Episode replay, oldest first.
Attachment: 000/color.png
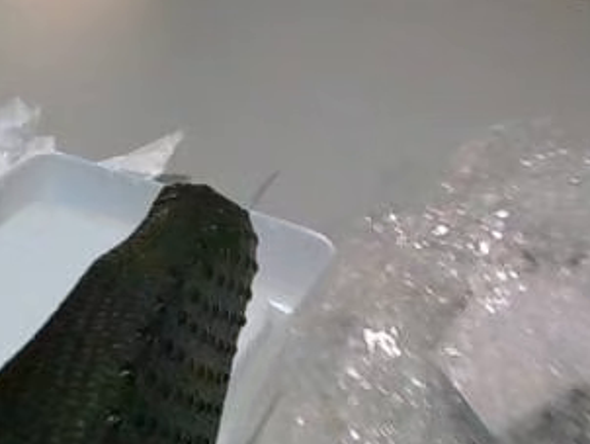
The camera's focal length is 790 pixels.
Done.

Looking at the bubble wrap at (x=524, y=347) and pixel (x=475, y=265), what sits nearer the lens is the bubble wrap at (x=524, y=347).
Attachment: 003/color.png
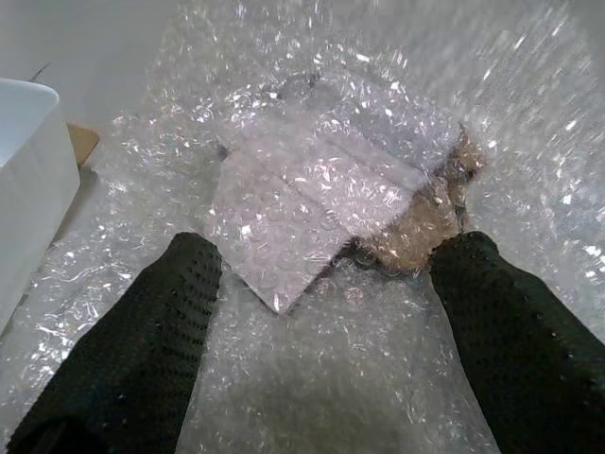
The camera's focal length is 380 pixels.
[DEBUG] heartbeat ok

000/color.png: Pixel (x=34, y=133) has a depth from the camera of 32.9cm.
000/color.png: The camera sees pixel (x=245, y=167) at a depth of 33.0cm.
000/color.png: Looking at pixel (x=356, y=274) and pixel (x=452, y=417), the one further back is pixel (x=356, y=274).
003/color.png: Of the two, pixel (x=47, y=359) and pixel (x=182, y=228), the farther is pixel (x=182, y=228).
